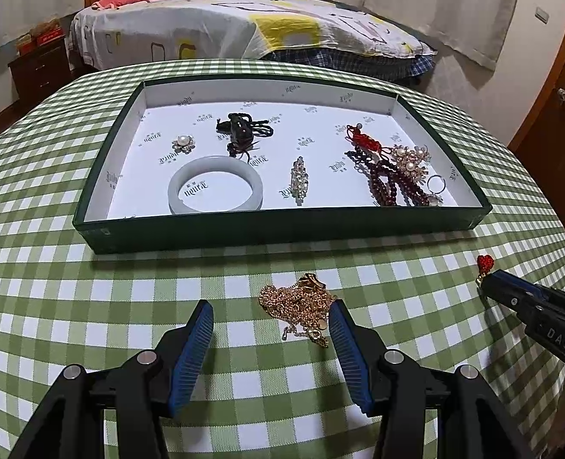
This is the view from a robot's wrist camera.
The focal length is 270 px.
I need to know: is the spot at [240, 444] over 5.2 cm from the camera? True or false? True
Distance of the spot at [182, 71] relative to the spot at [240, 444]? 50.0 cm
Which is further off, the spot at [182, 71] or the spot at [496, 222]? The spot at [182, 71]
